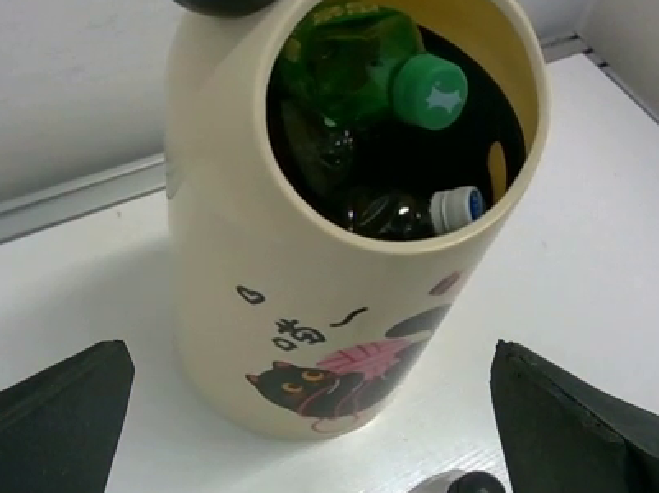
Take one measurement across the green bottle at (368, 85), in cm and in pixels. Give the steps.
Physical size ≈ 5.9 cm
Opposite edges: (348, 126), (404, 15)
Size in the image = √((404 - 348)² + (126 - 15)²) = 124 px
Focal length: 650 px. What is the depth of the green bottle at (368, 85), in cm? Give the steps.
Depth = focal length × physical size / size in the image = 650 × 5.9 / 124 = 30.9 cm
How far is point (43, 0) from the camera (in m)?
0.491
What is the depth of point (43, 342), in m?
0.507
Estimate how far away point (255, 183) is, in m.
0.281
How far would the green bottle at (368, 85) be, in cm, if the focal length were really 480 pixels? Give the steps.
Depth = focal length × physical size / size in the image = 480 × 5.9 / 124 = 22.8 cm
